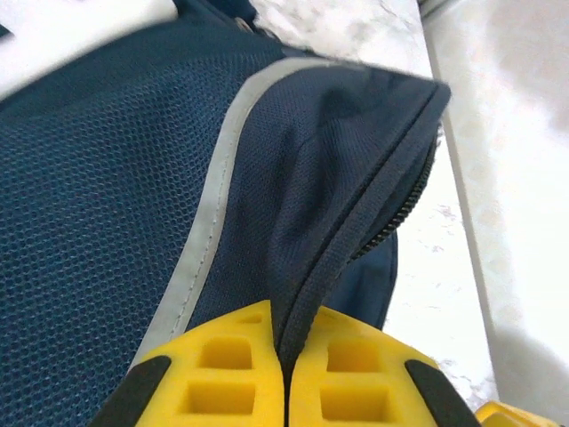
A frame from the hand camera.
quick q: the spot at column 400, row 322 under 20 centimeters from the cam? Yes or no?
No.

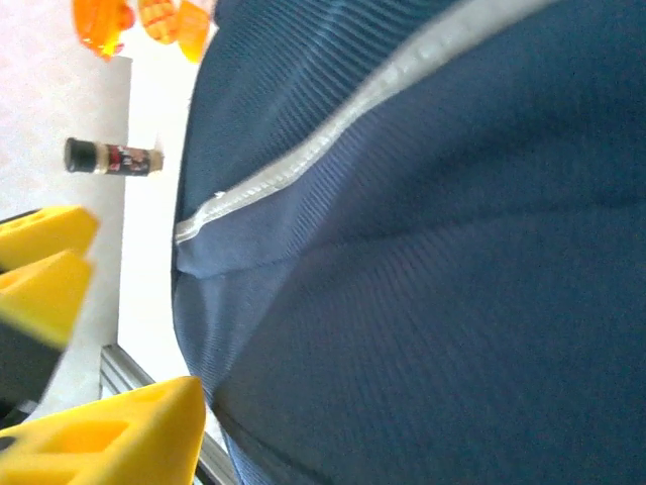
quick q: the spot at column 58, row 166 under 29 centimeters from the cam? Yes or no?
No.

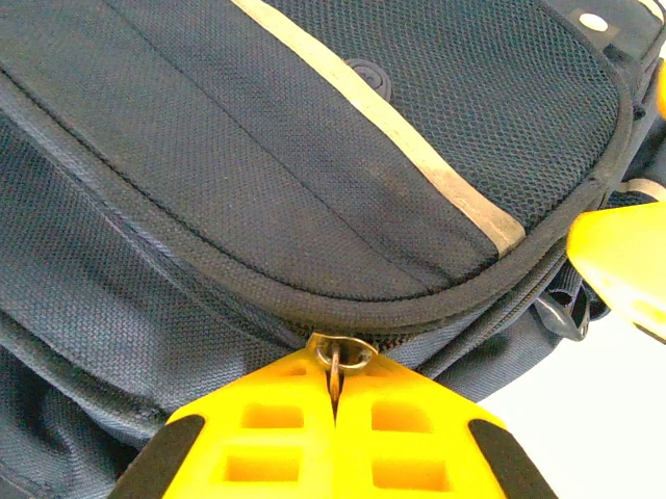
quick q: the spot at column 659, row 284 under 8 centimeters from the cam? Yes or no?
No.

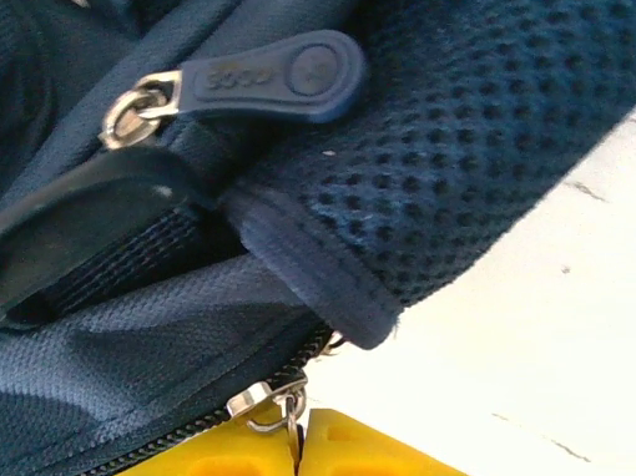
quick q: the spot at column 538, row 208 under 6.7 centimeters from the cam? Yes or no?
No.

